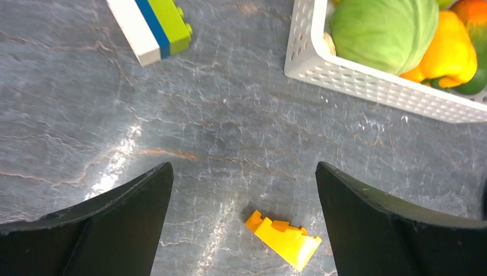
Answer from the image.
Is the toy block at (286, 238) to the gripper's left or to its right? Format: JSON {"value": "right"}
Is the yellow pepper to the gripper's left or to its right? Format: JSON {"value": "right"}
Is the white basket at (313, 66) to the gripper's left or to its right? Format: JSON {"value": "right"}
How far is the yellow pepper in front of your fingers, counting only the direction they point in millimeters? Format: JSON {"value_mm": 139}
